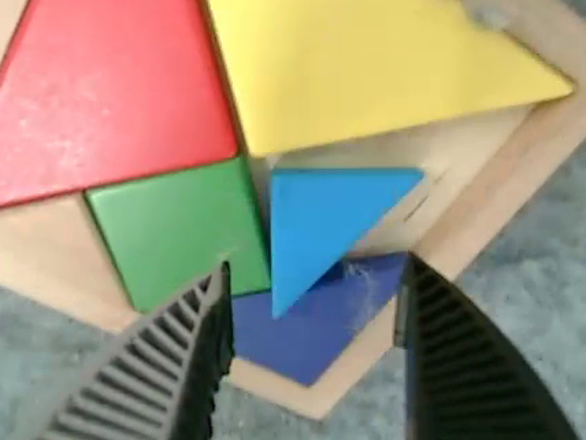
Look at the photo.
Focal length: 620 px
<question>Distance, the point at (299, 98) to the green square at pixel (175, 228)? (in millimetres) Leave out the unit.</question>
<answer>42</answer>
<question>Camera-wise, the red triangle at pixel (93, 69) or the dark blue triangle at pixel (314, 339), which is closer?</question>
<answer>red triangle</answer>
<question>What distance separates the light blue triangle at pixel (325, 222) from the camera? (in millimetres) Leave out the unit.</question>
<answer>143</answer>
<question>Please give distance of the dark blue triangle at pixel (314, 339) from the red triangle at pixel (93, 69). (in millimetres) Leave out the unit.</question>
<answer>85</answer>
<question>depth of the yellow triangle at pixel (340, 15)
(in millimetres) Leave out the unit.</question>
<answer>122</answer>
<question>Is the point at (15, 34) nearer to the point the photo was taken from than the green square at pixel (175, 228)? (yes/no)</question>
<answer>yes</answer>
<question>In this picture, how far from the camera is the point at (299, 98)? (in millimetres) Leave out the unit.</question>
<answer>130</answer>
